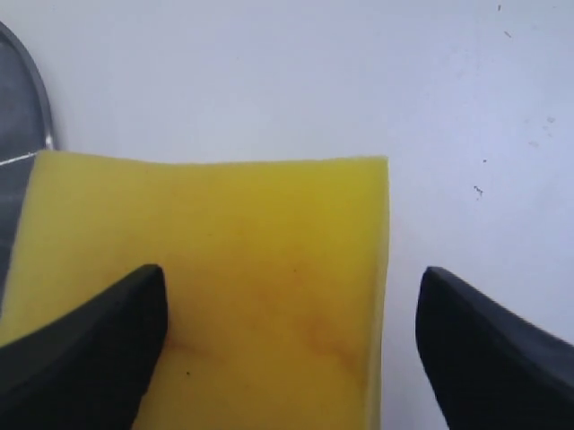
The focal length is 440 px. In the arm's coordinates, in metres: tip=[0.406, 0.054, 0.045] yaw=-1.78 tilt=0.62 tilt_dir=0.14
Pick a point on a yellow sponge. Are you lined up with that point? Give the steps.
Yellow sponge: pixel (270, 250)
Spot straight below the gripper: (291, 320)
Offset right in the image ≈ -0.007 m
Offset up in the image ≈ 0.019 m
Image right, in the arm's axes = (cos(yaw), sin(yaw)) = (cos(-1.78), sin(-1.78)) = (-0.208, -0.978)
Image up, in the arm's axes = (-sin(yaw), cos(yaw)) = (0.978, -0.208)
Move = offset right × image right + offset up × image up = -0.007 × (-0.208, -0.978) + 0.019 × (0.978, -0.208) = (0.020, 0.003) m
Target = tip + move = (0.406, 0.054) + (0.020, 0.003) = (0.426, 0.057) m
Distance to move = √(0.020² + 0.003²) = 0.02022 m
Lined up (within 0.02 m)? 0.02022 ≥ 0.02, so no
